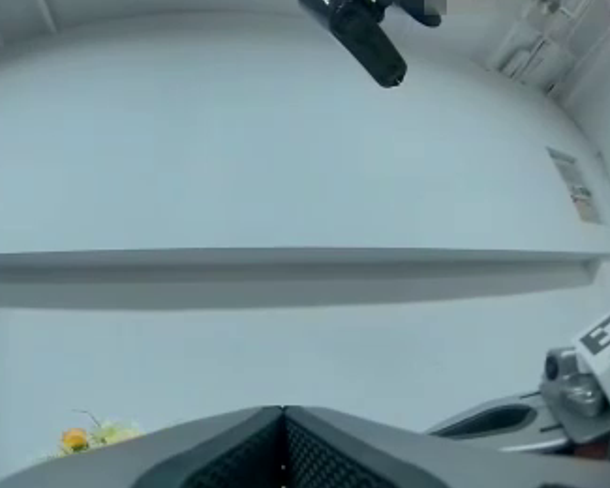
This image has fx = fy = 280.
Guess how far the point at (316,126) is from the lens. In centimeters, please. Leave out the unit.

110.8

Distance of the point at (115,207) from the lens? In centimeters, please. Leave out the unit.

79.7

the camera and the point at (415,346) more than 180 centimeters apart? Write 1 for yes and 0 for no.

0

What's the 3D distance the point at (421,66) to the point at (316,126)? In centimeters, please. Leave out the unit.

99.9

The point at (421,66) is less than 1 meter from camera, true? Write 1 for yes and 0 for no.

0

